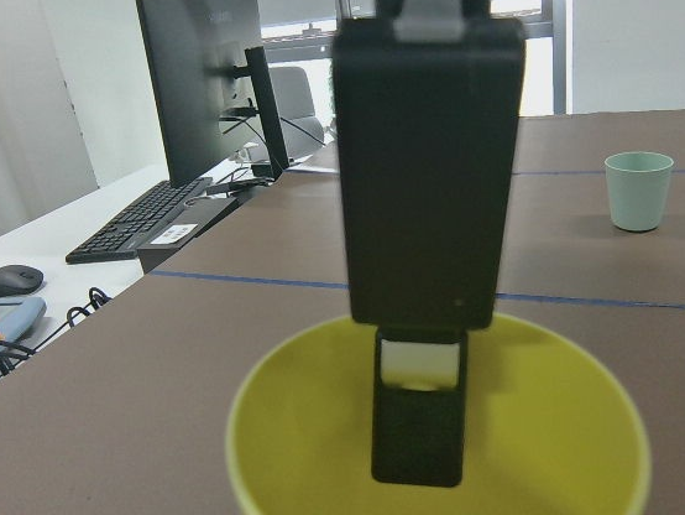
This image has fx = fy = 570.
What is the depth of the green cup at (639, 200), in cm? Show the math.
Real size ≈ 10.3 cm
Opposite edges: (639, 151), (639, 230)
Apparent size = 230 − 151 = 79 px
Distance from the camera = focal length × real size / apparent size = 570 × 10.3 / 79 = 74.3 cm
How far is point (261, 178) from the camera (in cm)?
129.6
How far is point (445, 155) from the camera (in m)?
0.115
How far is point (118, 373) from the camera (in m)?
0.571
